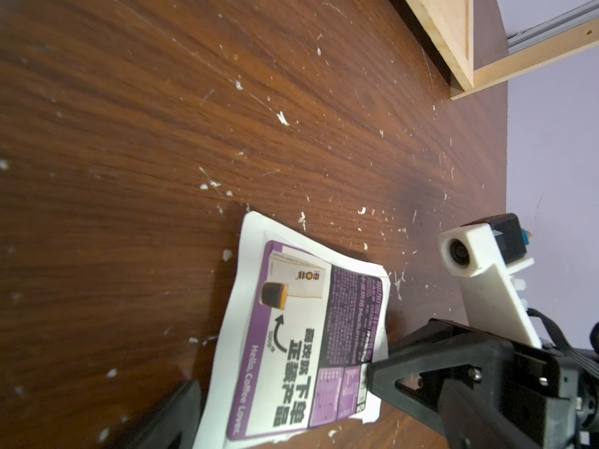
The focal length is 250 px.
Question: Is the distance from the camera to point column 90, row 239 smaller than the distance from the camera to point column 376, row 292?
Answer: yes

Question: Is the distance from the camera to point column 574, row 430 smaller than the distance from the camera to point column 75, row 38?
Answer: no

Question: Is the distance from the camera to point column 203, row 101 smaller than the distance from the camera to point column 366, row 174?
Answer: yes

Question: Give the 3D distance separating the pouch seen at column 297, row 333 and point column 574, row 430. [cm] Spell it out.
Answer: sixteen centimetres

Question: How far into the scene is the pouch seen at column 297, row 333, counting from the camera in cm? Spell it out.
Answer: eleven centimetres

Question: Depth of point column 269, row 414 from the viewer in cm? Spell it out.
Answer: ten centimetres

Question: What's the straight distance from point column 366, row 174 over to point column 90, row 239 in cm? Spell it out.
Answer: sixteen centimetres

